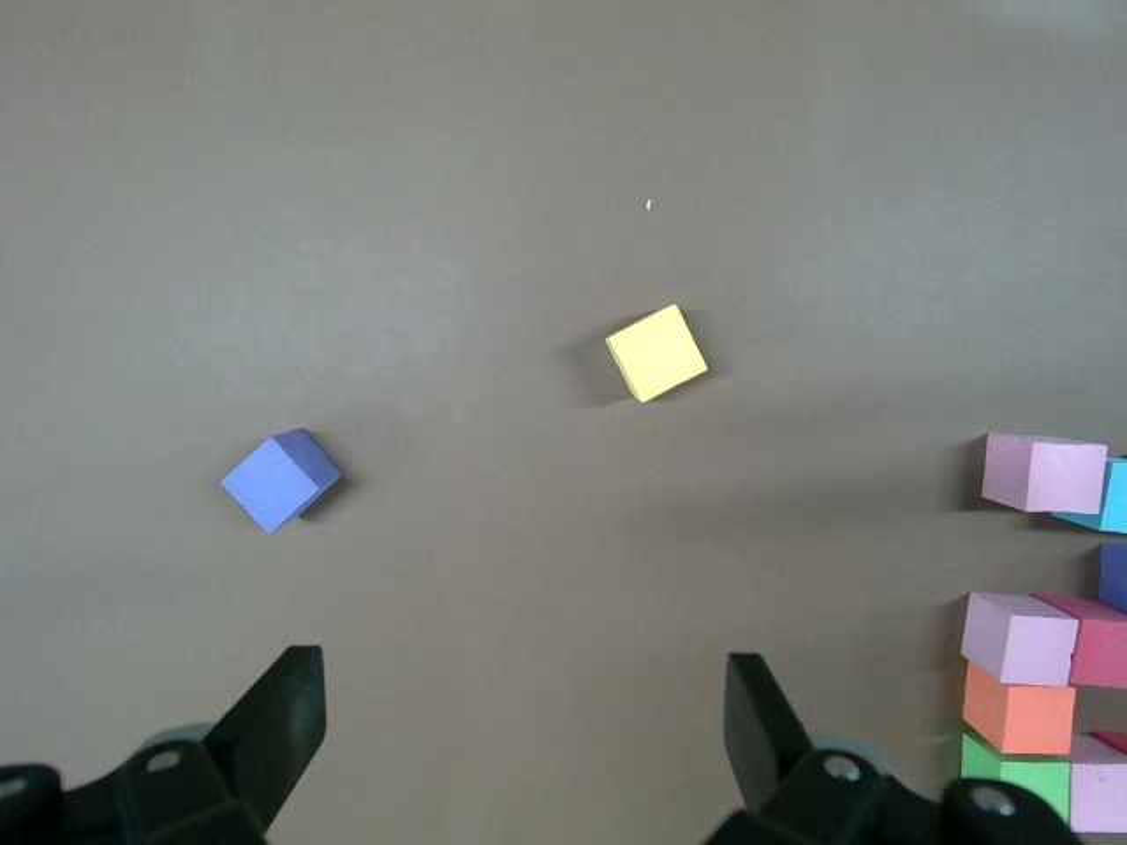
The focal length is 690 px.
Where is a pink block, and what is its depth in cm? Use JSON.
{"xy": [1101, 641], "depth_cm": 58.1}
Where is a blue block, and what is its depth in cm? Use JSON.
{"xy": [284, 476], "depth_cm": 56.1}
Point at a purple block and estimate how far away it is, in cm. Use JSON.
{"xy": [1018, 638], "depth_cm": 58.1}
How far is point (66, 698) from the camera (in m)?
0.644
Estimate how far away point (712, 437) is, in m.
0.619
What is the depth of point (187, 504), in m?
0.623
